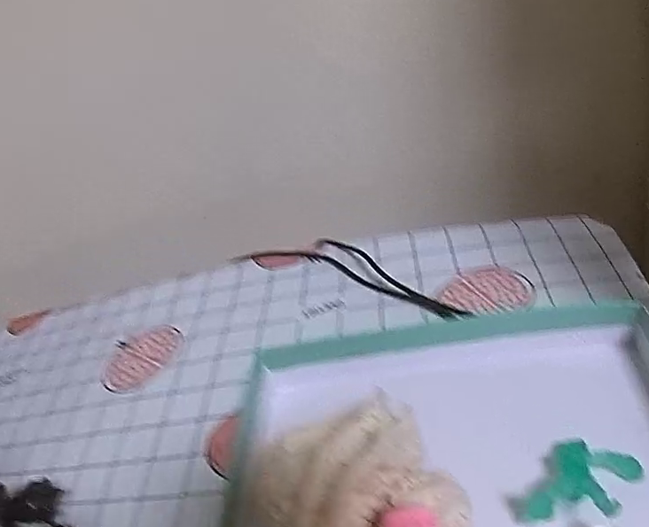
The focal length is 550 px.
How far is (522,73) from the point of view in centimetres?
44.3

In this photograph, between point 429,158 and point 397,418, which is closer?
point 397,418

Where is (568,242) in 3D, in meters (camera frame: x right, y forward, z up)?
(0.188, 0.400, 0.026)

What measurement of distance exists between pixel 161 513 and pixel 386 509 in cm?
14.1

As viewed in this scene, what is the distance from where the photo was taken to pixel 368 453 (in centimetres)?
20.5

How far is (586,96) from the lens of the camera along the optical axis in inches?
17.44

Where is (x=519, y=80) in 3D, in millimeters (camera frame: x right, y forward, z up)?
(166, 447, 173)

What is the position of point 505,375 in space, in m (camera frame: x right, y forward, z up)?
(0.102, 0.290, -0.059)

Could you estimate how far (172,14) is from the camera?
438 millimetres

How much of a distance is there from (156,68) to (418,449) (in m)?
0.409

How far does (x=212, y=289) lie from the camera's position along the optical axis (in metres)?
0.458

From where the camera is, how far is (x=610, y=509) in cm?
17.7

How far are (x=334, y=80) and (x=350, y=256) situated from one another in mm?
161

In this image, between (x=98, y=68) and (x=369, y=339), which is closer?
(x=369, y=339)

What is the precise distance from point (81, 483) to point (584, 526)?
11.70 inches

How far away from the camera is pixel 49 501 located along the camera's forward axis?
0.277 metres

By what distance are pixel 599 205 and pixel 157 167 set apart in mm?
429

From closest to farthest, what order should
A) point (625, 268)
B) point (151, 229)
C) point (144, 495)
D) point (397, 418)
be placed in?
point (397, 418) → point (144, 495) → point (625, 268) → point (151, 229)

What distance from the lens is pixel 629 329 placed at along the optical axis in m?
0.281

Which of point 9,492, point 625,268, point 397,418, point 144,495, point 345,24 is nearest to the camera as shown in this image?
point 397,418

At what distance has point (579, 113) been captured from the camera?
0.453 metres

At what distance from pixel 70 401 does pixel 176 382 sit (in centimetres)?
9.8

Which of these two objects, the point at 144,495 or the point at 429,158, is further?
the point at 429,158
